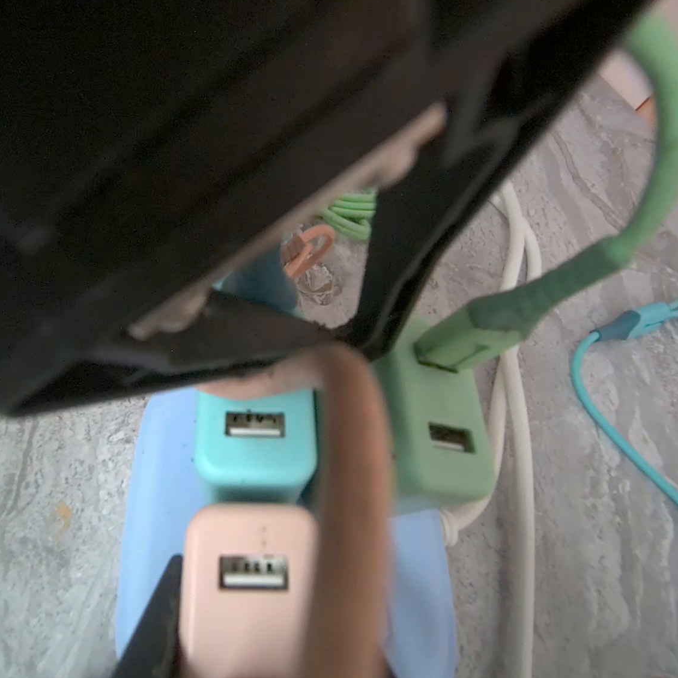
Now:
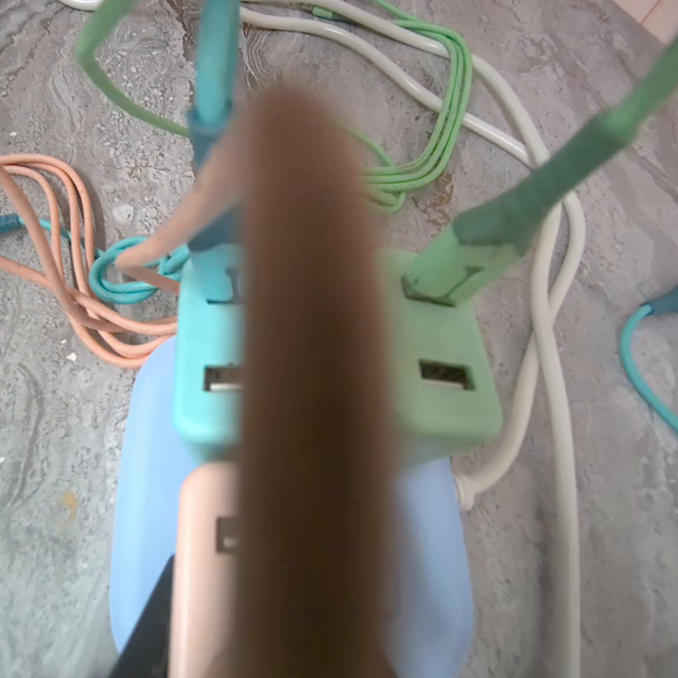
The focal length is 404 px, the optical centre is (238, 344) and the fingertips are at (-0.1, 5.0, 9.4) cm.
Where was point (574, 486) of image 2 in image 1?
[532, 498]
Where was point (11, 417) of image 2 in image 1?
[5, 429]
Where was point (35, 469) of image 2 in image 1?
[29, 481]
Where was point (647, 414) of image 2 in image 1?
[594, 431]
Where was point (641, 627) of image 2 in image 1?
[585, 623]
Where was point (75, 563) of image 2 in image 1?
[69, 572]
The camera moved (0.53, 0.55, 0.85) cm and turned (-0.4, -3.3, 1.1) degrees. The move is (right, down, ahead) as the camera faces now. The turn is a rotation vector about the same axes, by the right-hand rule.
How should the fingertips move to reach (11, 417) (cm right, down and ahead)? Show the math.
In image 1: (5, 429)
Lens distortion: small
Without the rotation = (5, 429) rotated by (0.4, 3.3, -1.1) degrees = (37, 428)
Shift in x = 37 - 11 = 26 px
Pixels from centre = 37 - 238 = -201 px
Depth = (focal length · move right - pixels from centre · move ahead) / shift = (404 · 0.53 - (-201) · 0.85) / 26 = (214.12 - (-170.85)) / 26 = 384.97 / 26 = 14.8 cm
Right of the camera ≈ -8.3 cm
Down from the camera ≈ 2.5 cm
Offset = (right, down, depth) - fingertips = (-8.3, 2.5, 14.8) - (-0.1, 5.0, 9.4) = (-8.2, -2.5, 5.4) cm
Is that point where the fingertips would close? no
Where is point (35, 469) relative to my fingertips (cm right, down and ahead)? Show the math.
In image 1: (29, 481)
Lens distortion: small
Without the rotation = (29, 481) rotated by (0.4, 3.3, -1.1) degrees = (61, 478)
Shift in x = 61 - 35 = 26 px
Pixels from centre = 61 - 238 = -177 px
Depth = (focal length · move right - pixels from centre · move ahead) / shift = (404 · 0.53 - (-177) · 0.85) / 26 = (214.12 - (-150.45)) / 26 = 364.57 / 26 = 14.0 cm
Right of the camera ≈ -7.0 cm
Down from the camera ≈ 4.1 cm
Offset = (right, down, depth) - fingertips = (-7.0, 4.1, 14.0) - (-0.1, 5.0, 9.4) = (-6.9, -0.9, 4.6) cm
Is that point where the fingertips would close? no
